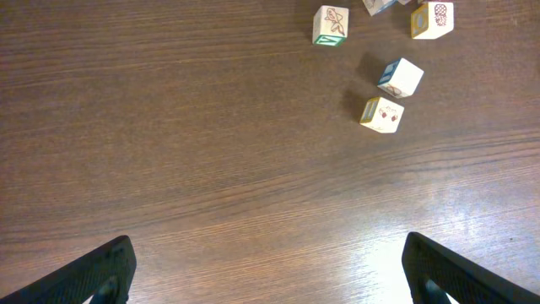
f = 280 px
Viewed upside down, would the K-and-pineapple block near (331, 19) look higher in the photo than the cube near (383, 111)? no
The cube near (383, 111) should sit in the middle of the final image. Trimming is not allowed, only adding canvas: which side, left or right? right
